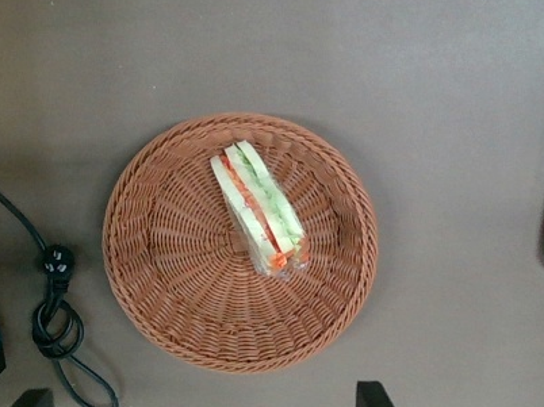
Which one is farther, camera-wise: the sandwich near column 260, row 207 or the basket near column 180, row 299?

The basket.

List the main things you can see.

A woven basket, a wrapped sandwich, a black cable with a plug

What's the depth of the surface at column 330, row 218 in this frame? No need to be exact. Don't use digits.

Fifty-nine centimetres.

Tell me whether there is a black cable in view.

Yes, there is.

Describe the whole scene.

A round, brown woven basket sits on a plain grey surface with a wrapped sandwich inside it. A black cable with a plug lies bundled to the left of the basket. A few dark objects are partly visible at the edges of the view.

